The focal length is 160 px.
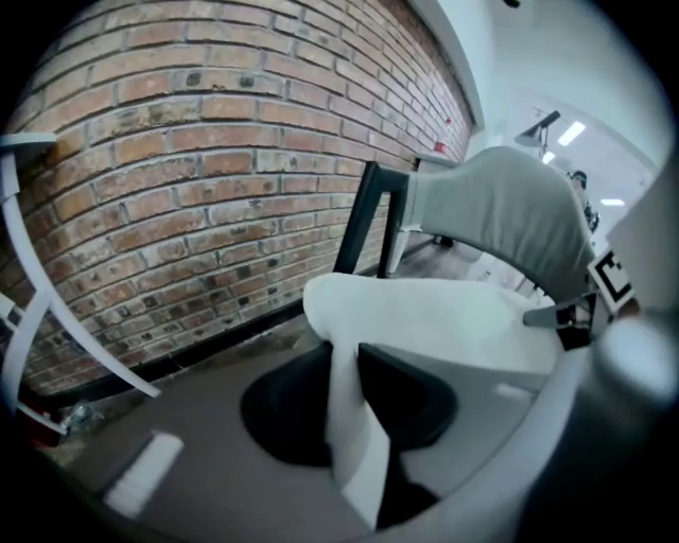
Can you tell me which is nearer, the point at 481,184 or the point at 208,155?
the point at 208,155

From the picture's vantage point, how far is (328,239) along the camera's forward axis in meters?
0.605

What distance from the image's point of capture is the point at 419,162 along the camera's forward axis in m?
0.708

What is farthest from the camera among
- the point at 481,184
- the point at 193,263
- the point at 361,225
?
the point at 193,263

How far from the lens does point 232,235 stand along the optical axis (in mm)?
361

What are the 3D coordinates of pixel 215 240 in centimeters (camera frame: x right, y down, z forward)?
(-31.0, -6.4, 33.5)

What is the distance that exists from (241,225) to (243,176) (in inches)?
4.75

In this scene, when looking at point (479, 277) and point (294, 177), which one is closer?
point (294, 177)

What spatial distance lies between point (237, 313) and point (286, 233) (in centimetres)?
32.8

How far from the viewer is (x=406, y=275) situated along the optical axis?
3.654 ft

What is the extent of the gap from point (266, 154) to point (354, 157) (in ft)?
0.967

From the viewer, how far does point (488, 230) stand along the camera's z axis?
291 millimetres

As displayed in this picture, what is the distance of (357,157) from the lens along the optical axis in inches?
19.00

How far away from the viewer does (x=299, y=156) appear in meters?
0.365

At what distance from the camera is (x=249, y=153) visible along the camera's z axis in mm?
285

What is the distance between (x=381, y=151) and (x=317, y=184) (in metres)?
0.313

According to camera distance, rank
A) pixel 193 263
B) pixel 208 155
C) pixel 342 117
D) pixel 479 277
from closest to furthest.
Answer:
pixel 208 155, pixel 193 263, pixel 342 117, pixel 479 277

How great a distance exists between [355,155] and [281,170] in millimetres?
266

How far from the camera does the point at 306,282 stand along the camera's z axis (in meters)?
0.648

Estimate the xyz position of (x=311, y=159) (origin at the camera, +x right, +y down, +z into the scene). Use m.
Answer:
(-0.083, -0.294, 0.391)

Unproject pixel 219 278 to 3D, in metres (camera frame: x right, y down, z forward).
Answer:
(-0.344, 0.035, 0.387)

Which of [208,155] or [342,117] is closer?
[208,155]

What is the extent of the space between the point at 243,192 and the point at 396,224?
13.75 inches
